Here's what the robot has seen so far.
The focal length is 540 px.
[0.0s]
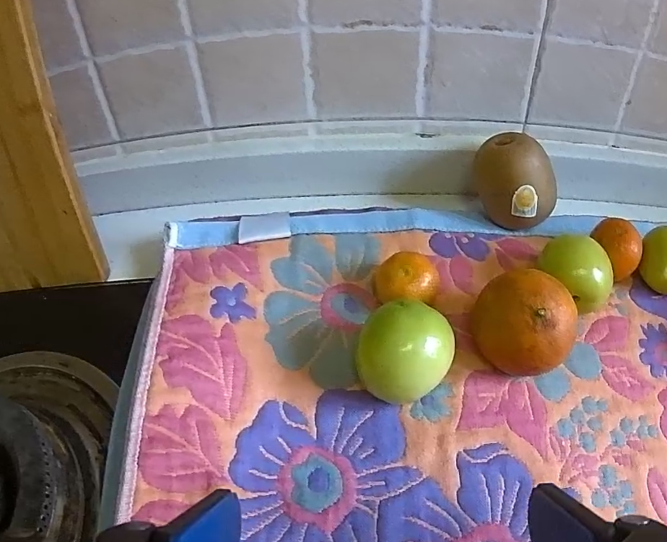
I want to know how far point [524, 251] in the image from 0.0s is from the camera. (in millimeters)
350
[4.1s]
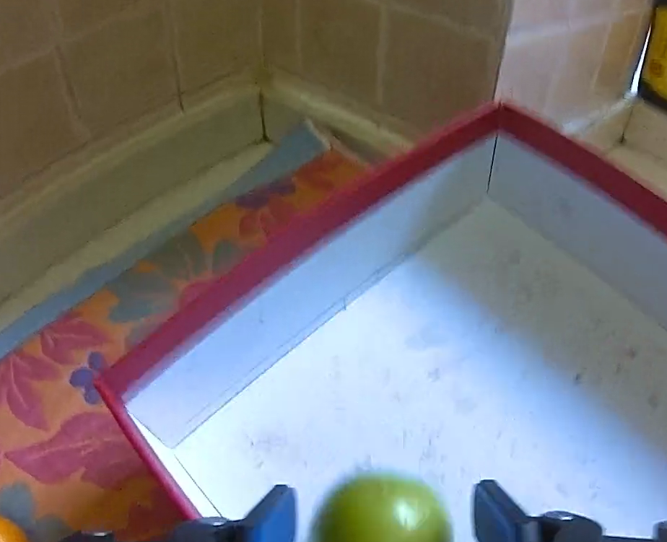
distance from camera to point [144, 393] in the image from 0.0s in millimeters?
274
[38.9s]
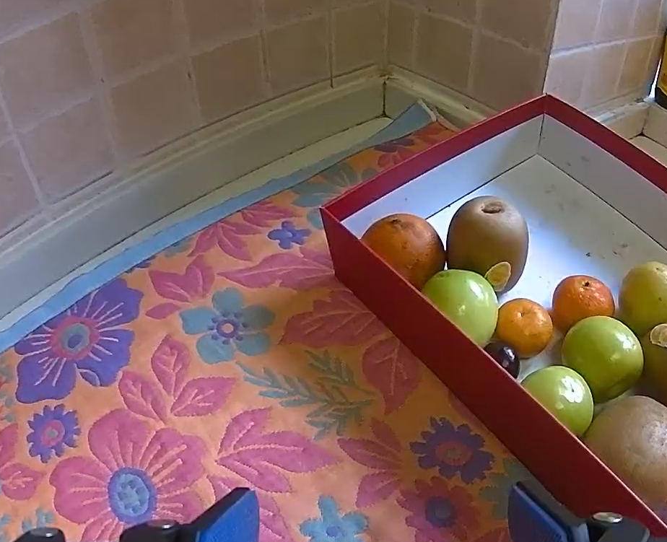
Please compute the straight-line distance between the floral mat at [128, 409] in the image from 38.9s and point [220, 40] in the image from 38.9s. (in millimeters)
310
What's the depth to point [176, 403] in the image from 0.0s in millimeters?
274
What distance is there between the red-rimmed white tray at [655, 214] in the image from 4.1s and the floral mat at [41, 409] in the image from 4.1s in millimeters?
306
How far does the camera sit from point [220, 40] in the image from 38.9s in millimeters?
434
